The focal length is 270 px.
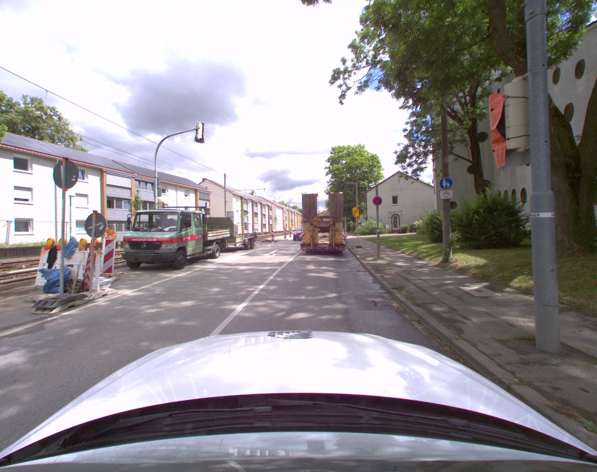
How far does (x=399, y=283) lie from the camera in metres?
6.91

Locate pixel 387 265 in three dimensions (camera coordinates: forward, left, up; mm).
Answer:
(10022, -3196, -1054)

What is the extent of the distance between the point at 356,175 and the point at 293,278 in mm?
46023

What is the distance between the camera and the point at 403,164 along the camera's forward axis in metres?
23.2

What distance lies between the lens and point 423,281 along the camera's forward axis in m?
7.03

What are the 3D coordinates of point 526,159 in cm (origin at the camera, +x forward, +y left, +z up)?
(331, -267, 89)

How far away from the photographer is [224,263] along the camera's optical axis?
11.9 meters

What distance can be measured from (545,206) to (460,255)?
7320 mm

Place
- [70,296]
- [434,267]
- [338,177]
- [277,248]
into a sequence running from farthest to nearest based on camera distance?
[338,177]
[277,248]
[434,267]
[70,296]

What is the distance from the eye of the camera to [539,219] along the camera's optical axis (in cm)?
316

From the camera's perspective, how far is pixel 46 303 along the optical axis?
5010 millimetres

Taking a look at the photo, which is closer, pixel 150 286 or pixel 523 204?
pixel 150 286

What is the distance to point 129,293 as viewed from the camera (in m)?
6.45

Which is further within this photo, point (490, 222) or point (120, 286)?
point (490, 222)

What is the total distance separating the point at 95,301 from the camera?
5.87 m

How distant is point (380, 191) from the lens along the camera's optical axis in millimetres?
40017

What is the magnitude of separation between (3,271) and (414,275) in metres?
16.1

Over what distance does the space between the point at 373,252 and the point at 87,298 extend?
41.6ft

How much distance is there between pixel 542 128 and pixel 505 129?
376mm

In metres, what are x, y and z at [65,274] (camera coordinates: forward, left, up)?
(6.19, 5.50, -0.89)

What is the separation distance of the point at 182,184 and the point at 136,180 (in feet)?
27.7

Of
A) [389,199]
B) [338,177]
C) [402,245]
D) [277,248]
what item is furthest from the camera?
[338,177]

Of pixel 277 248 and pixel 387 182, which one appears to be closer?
pixel 277 248
